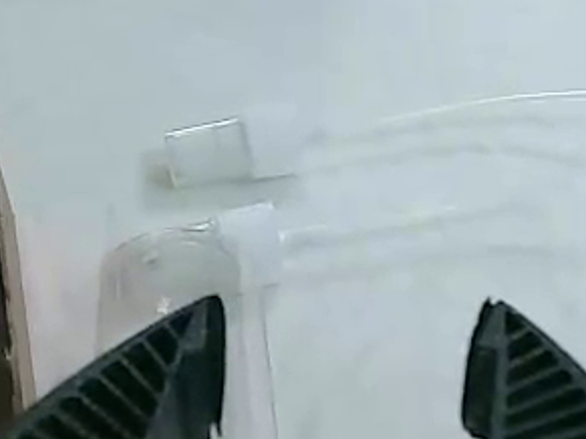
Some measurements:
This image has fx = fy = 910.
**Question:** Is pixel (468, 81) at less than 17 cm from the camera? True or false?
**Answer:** false

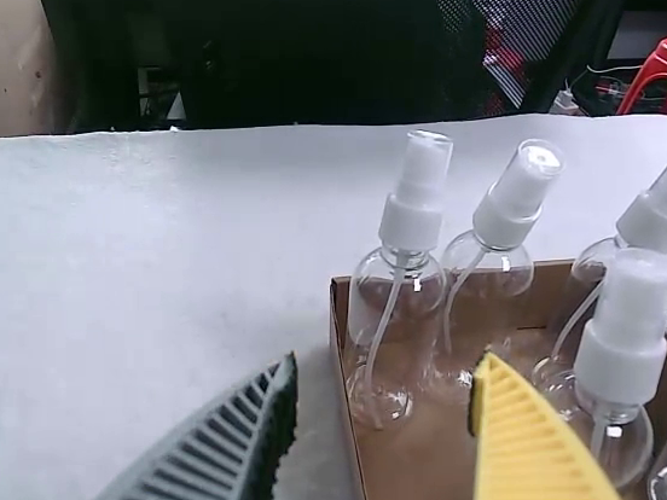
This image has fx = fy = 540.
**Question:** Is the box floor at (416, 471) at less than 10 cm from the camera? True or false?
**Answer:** false

